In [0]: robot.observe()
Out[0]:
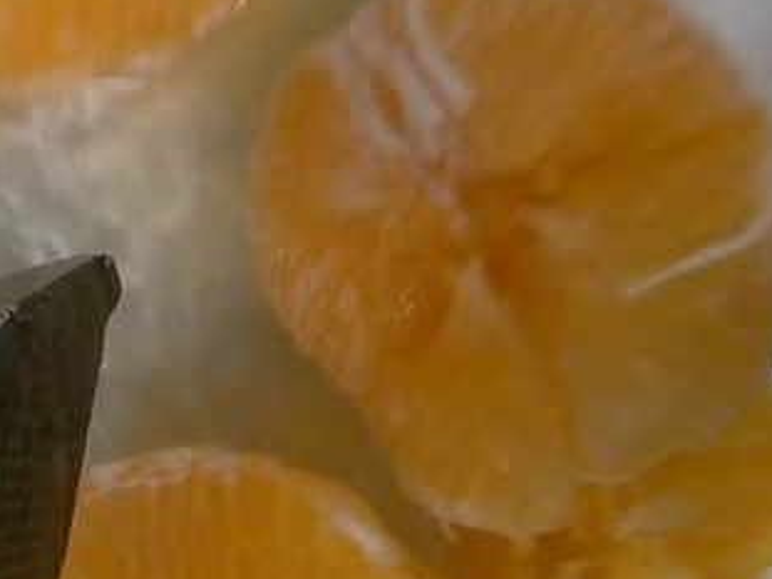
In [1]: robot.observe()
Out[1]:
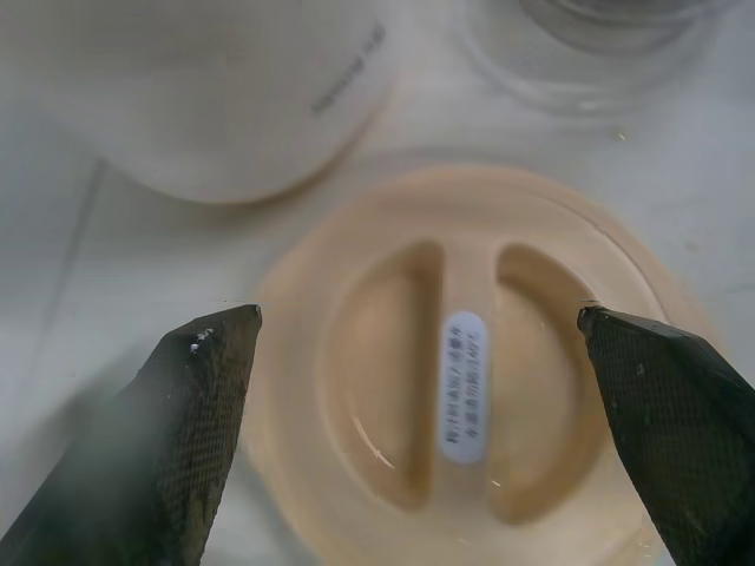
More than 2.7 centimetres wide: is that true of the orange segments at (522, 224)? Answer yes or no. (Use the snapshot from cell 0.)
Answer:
Yes.
